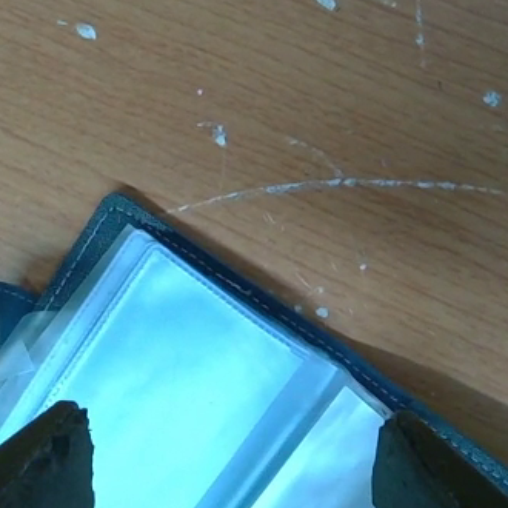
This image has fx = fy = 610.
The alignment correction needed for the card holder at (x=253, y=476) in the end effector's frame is 4 mm right and 64 mm down.
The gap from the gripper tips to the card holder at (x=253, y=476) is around 78 mm.
